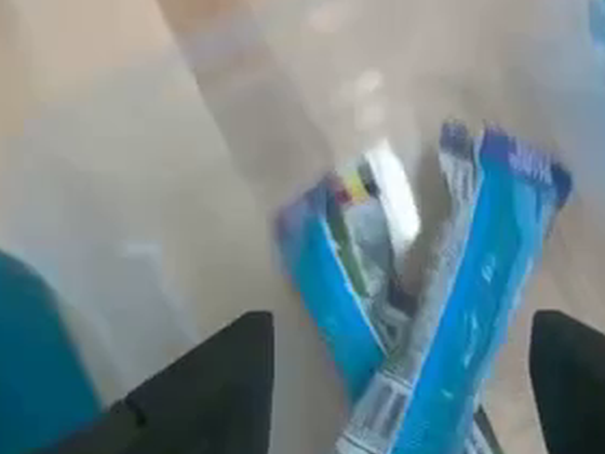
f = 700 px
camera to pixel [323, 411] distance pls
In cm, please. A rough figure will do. 22
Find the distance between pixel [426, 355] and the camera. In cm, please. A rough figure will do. 18
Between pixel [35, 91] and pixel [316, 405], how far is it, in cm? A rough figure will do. 14
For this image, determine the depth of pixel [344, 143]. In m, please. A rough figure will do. 0.23
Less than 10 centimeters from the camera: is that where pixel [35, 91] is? no
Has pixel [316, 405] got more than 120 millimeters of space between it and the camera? yes
